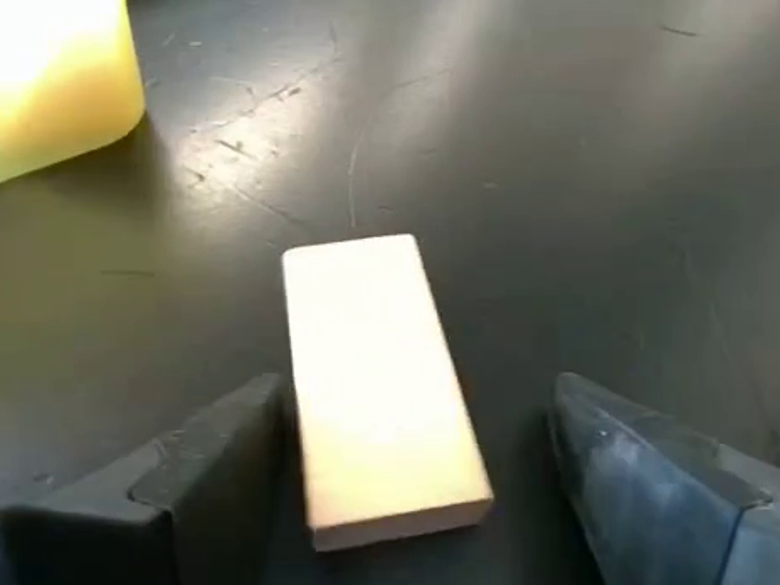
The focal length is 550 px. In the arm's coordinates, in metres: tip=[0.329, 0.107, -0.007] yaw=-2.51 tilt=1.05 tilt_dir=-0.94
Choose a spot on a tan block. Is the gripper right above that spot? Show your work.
Tan block: pixel (377, 387)
Going straight down, the gripper lands at: (423, 402)
Offset right in the image ≈ -0.009 m
Offset up in the image ≈ -0.006 m (as if seen from straight overhead; perspective puts the point's pixel above the landing spot)
Image right, in the arm's axes = (cos(yaw), sin(yaw)) = (cos(-2.51), sin(-2.51)) = (-0.807, -0.590)
Image up, in the arm's axes = (-sin(yaw), cos(yaw)) = (0.590, -0.807)
Move = offset right * image right + offset up * image up = -0.009 * (-0.807, -0.590) + (-0.006) * (0.590, -0.807) = (0.004, 0.010) m
Goal = tip + move = (0.329, 0.107) + (0.004, 0.010) = (0.333, 0.117) m
Distance to move = sqrt(0.004^2 + 0.010^2) = 0.011 m
Lined up (within 0.02 m)? 0.011 < 0.02, so yes
